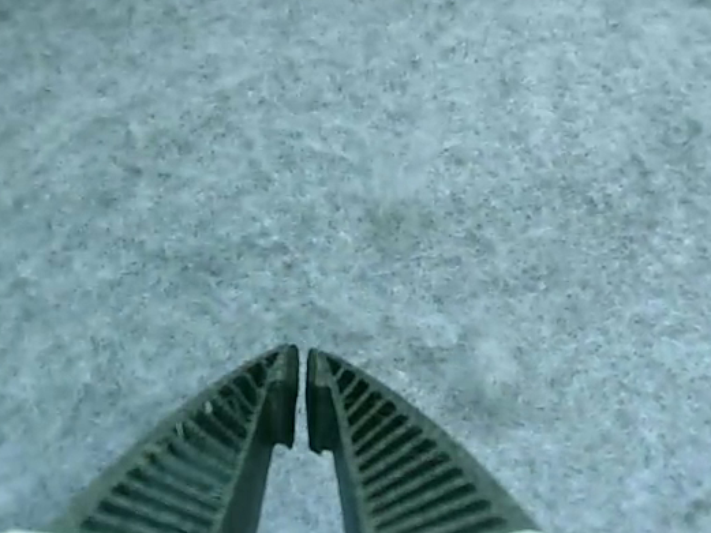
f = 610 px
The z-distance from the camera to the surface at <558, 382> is 16.9 cm.
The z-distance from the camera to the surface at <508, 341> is 17.2 cm.
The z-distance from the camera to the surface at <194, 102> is 19.6 cm.
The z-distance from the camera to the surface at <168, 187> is 18.3 cm.
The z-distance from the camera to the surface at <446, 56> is 20.9 cm.
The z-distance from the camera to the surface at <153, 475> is 8.3 cm.
